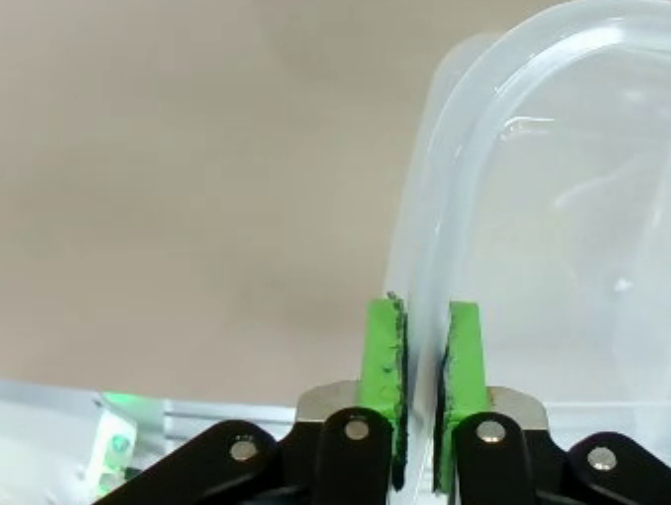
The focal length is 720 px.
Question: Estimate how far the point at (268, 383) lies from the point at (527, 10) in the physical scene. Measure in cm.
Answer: about 26.9 cm

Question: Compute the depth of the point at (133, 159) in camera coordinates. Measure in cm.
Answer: about 37.0 cm

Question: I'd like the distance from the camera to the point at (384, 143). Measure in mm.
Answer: about 371 mm

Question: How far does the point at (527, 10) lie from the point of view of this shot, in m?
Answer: about 0.339 m

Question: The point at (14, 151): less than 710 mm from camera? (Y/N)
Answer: Y

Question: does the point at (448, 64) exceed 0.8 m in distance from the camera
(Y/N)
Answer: N

